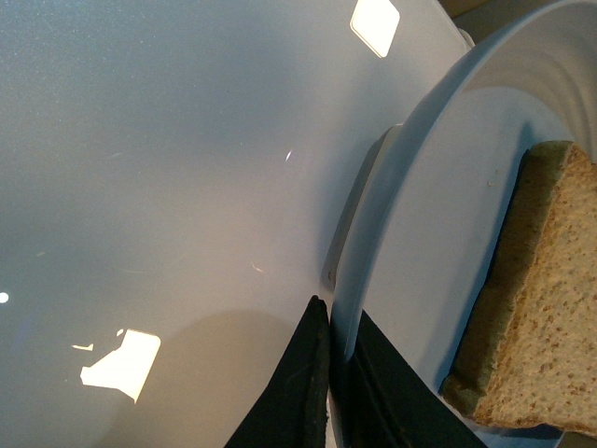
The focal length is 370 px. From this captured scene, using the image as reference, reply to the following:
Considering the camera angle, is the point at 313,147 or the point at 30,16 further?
the point at 313,147

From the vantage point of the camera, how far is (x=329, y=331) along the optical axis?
0.084 m

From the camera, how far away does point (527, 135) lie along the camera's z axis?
0.147 metres

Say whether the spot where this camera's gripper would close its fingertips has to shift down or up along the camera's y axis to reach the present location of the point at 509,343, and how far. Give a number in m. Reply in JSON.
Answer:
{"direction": "down", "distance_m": 0.022}

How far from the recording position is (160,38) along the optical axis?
32.9 cm

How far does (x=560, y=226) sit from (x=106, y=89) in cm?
32.8

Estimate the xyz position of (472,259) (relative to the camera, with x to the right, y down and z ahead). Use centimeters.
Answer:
(6.8, 1.2, 14.4)

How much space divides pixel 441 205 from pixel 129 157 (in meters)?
0.280

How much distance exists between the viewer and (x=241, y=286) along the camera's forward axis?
0.391m

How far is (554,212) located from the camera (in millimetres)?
142

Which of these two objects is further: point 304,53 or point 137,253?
point 304,53

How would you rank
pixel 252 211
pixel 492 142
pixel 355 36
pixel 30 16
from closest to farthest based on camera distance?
pixel 492 142 → pixel 30 16 → pixel 252 211 → pixel 355 36

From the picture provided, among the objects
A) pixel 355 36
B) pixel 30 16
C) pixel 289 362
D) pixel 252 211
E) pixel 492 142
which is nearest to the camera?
pixel 289 362

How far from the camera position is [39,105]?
0.919 ft

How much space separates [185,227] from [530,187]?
0.943 ft

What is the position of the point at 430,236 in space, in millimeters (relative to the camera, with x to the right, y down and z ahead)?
(46, 2, 129)

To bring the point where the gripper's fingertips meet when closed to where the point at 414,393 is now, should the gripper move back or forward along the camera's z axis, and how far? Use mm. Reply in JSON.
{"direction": "back", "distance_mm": 34}

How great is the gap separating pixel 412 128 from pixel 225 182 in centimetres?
30.8

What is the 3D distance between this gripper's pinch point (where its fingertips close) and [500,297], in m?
0.082

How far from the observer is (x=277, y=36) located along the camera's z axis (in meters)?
0.398

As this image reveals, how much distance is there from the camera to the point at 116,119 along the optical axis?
0.312 m

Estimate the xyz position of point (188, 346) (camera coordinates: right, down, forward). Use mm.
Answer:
(-106, 114, 361)

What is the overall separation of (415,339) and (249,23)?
1.186 ft

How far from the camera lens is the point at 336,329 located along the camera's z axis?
83 mm

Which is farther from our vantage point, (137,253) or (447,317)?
(137,253)

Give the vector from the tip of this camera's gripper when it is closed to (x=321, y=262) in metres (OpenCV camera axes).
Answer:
(0.019, 0.019, 0.349)

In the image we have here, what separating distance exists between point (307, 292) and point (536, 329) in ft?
1.020
